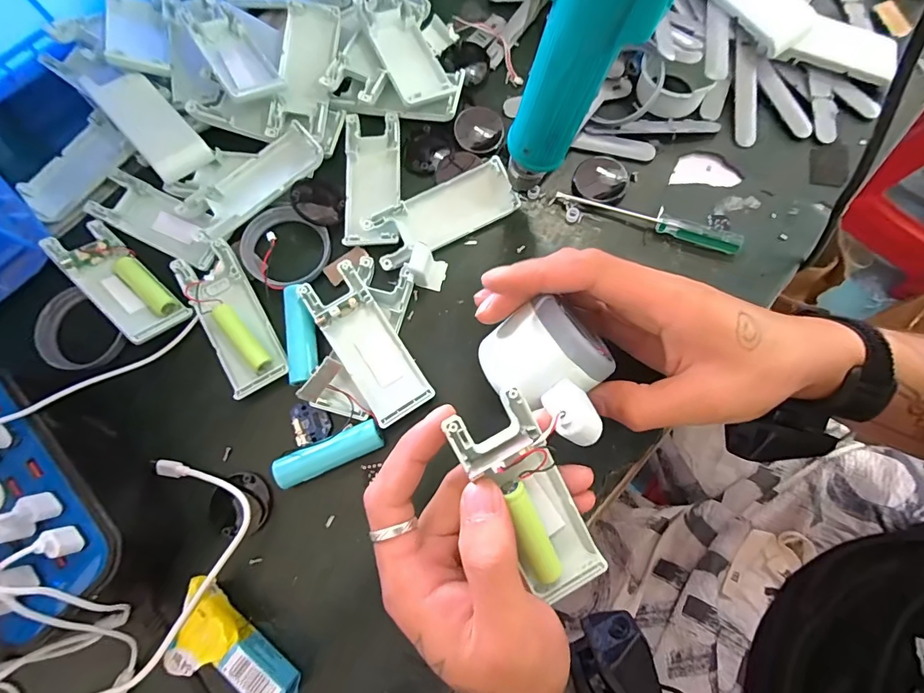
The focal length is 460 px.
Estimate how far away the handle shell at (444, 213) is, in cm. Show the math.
Opposite edges: (380, 262), (518, 196)
Actual span ~ 10.6 cm
Span in pixels = sqrt((518 - 380)**2 + (262 - 196)**2) = 153 px
Distance = focal length * actual span / span in pixels = 460 * 10.6 / 153 = 31.9 cm
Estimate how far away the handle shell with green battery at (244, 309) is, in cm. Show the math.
Opposite edges: (208, 242), (276, 380)
Actual span ~ 10.2 cm
Span in pixels = sqrt((276 - 208)**2 + (380 - 242)**2) = 154 px
Distance = focal length * actual span / span in pixels = 460 * 10.2 / 154 = 30.5 cm
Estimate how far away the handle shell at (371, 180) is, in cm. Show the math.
Opposite edges: (387, 114), (384, 245)
Actual span ~ 9.3 cm
Span in pixels = sqrt((387 - 384)**2 + (245 - 114)**2) = 131 px
Distance = focal length * actual span / span in pixels = 460 * 9.3 / 131 = 32.7 cm
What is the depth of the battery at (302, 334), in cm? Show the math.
Opposite edges: (296, 284), (305, 382)
Actual span ~ 6.4 cm
Span in pixels = sqrt((305 - 296)**2 + (382 - 284)**2) = 98 px
Distance = focal length * actual span / span in pixels = 460 * 6.4 / 98 = 30.0 cm
